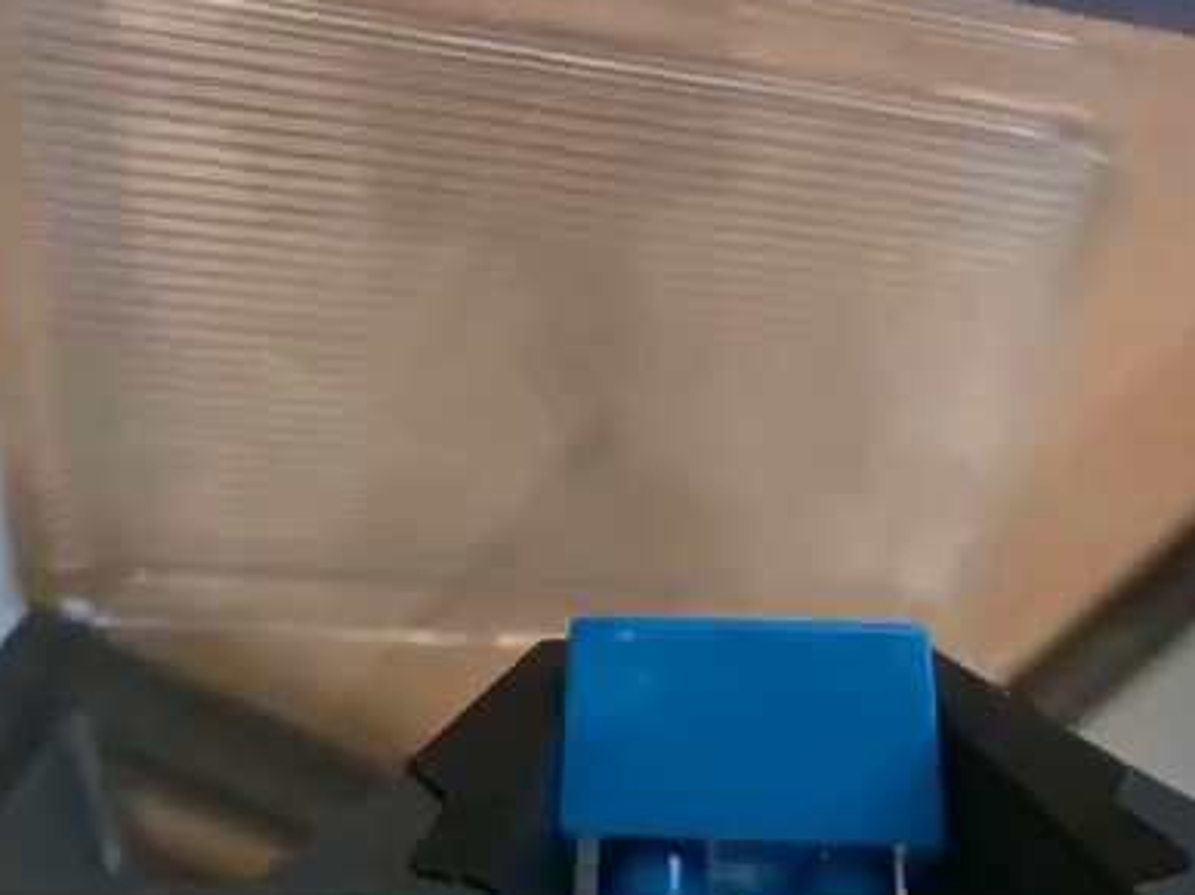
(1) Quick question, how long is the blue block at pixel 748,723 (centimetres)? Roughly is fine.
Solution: about 3 cm
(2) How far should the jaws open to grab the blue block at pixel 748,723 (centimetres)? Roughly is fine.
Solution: about 2 cm
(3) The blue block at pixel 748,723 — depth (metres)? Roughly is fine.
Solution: about 0.08 m
